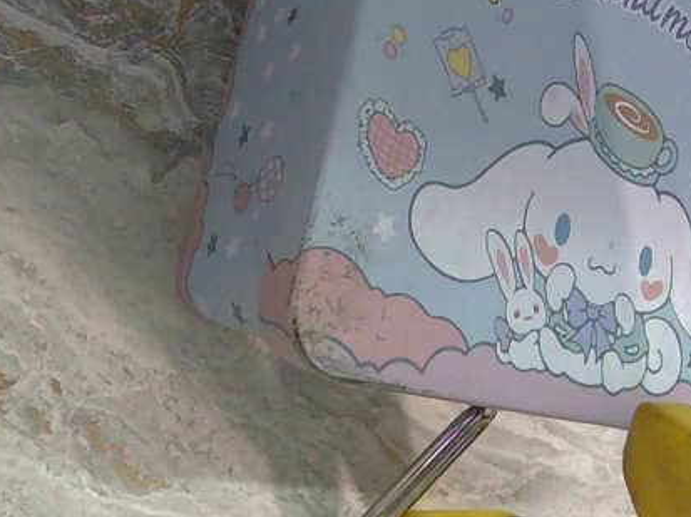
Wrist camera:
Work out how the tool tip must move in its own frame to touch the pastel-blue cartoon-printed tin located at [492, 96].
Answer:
1.9 in to the right, 1.0 in up and 3.2 in forward
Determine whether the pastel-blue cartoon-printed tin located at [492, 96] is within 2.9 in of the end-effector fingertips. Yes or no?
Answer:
No
